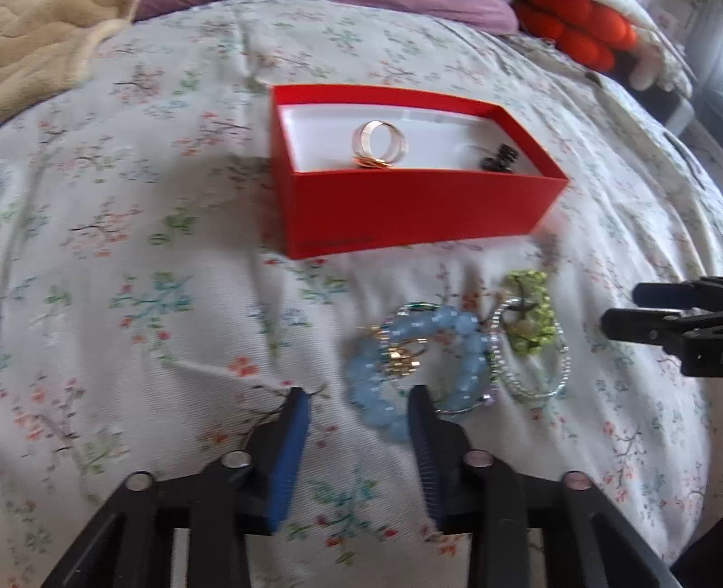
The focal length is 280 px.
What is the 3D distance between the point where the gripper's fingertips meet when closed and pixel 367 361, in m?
0.02

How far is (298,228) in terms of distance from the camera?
154 millimetres

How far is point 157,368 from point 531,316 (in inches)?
7.92

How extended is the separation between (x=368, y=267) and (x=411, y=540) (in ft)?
0.45

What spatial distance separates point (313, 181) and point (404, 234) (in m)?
0.07

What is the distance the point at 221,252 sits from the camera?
0.522ft

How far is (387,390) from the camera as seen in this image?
0.491ft

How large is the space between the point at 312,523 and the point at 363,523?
2.1 cm

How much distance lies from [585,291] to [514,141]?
12.5cm

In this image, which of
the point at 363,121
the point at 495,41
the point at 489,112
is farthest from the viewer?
the point at 495,41

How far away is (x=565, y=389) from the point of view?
16.7 cm

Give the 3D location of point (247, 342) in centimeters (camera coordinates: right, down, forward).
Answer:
(-5.1, 1.7, 14.1)

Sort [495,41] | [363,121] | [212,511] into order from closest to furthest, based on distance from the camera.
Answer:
1. [212,511]
2. [363,121]
3. [495,41]

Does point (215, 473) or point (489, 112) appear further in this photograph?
point (489, 112)

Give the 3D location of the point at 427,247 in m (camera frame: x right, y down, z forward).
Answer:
(0.039, -0.034, 0.192)

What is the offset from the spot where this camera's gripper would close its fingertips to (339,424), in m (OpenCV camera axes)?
(-0.009, 0.016, 0.005)

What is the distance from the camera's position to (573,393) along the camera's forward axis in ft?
0.55

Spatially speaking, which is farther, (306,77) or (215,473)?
(306,77)

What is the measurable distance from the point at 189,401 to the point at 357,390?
7.5 cm

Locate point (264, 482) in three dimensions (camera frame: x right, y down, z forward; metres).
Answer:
(-0.023, 0.043, 0.069)

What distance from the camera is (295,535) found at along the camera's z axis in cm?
10.7

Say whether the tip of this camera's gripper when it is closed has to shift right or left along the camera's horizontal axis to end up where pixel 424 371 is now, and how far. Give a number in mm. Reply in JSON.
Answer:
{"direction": "right", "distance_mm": 31}

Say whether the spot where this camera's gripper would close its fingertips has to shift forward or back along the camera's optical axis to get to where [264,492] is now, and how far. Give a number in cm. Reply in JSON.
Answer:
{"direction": "back", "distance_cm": 6.3}

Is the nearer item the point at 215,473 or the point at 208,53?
the point at 215,473

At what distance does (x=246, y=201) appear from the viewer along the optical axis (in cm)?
17.9

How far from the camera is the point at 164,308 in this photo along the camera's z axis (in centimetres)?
13.9

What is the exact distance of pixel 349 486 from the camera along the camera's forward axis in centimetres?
12.3
